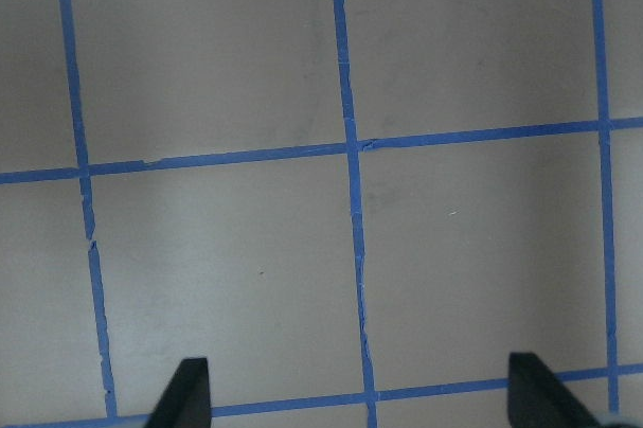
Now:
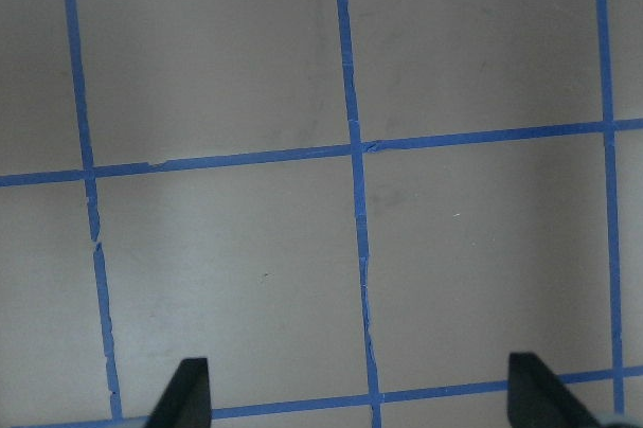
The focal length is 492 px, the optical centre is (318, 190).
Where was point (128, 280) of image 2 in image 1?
[124, 278]
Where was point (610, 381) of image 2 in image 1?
[605, 380]
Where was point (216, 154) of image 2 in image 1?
[212, 152]
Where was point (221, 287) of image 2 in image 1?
[217, 286]
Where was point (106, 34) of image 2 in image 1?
[101, 32]
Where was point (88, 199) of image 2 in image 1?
[83, 197]
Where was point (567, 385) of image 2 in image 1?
[565, 383]
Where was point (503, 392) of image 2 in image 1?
[502, 390]
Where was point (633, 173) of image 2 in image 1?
[629, 171]
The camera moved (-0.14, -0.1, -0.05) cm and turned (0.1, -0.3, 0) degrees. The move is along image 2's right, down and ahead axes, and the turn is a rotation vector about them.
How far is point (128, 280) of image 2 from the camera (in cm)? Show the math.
Same point in image 1: (124, 278)
Lens distortion: small
Without the rotation = (124, 278) rotated by (-0.1, 0.3, 0) degrees = (127, 279)
Disparity in x = 127 - 128 = -1 px, too small to triangulate
Estimated depth ~ 45.4 cm
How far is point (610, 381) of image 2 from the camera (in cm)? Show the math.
Same point in image 1: (605, 380)
Lens distortion: small
Without the rotation = (605, 380) rotated by (-0.1, 0.3, 0) degrees = (609, 382)
Disparity in x = 609 - 610 = -1 px, too small to triangulate
Estimated depth ~ 47.6 cm
